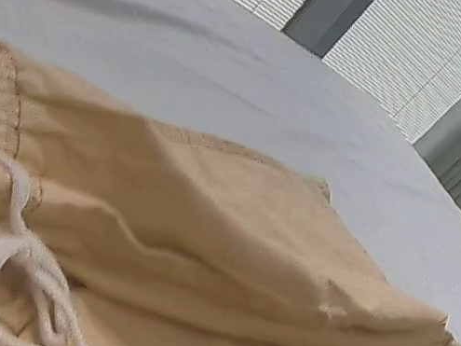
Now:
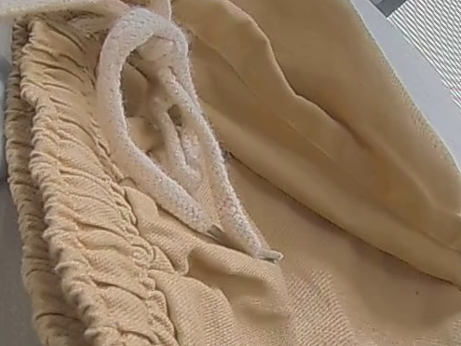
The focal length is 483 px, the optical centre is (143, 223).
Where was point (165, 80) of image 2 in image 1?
[33, 273]
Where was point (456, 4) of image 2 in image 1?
[401, 21]
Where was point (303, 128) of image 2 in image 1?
[160, 270]
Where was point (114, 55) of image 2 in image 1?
out of view
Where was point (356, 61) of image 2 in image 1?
[194, 214]
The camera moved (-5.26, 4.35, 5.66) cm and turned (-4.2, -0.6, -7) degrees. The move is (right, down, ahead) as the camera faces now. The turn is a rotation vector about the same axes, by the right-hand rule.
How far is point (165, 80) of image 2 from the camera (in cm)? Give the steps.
Match in image 1: (33, 273)
Lens distortion: small
Corrected for the turn = (33, 273) rotated by (4.2, 0.6, 7) degrees = (36, 224)
Parallax in y = 224 − 80 = 144 px
Pixels from centre = 224 − 223 = 1 px
Depth = (focal length × move down − pixels from centre × move ahead) ÷ parallax = (483 × 4.35 − 1 × 5.66) ÷ 144 = (2101.05 − 5.66) ÷ 144 = 2095.39 ÷ 144 = 14.6 cm
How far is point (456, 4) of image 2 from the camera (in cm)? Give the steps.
Match in image 1: (401, 21)
Lens distortion: too large to triangulate
Estimated depth ≈ 126.6 cm
